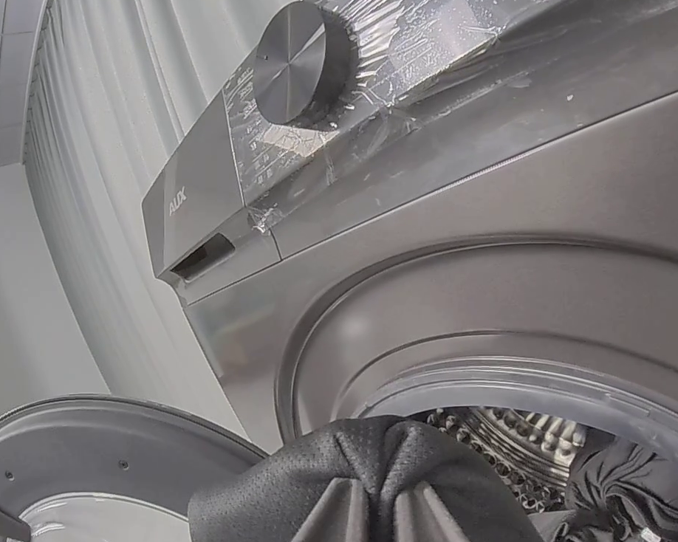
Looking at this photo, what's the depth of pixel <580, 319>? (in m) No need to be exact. 0.14
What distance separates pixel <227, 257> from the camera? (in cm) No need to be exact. 29
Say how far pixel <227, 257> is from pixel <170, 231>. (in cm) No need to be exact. 8
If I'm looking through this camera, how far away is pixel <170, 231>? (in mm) 329
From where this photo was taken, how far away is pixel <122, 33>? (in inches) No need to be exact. 50
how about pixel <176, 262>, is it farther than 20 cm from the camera yes
